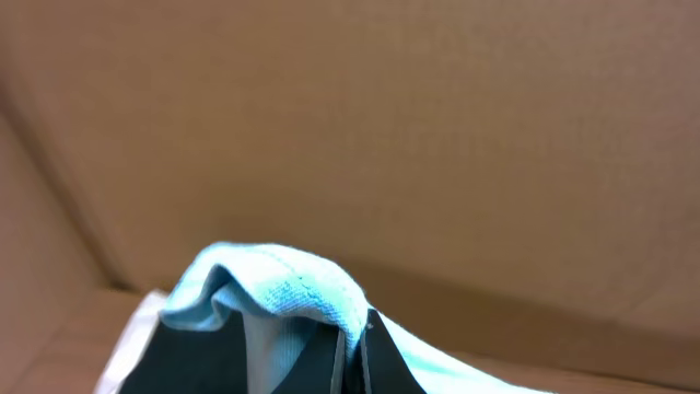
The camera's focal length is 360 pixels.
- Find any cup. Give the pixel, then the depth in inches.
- not visible
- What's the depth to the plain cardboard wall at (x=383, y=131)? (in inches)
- about 14.1 inches
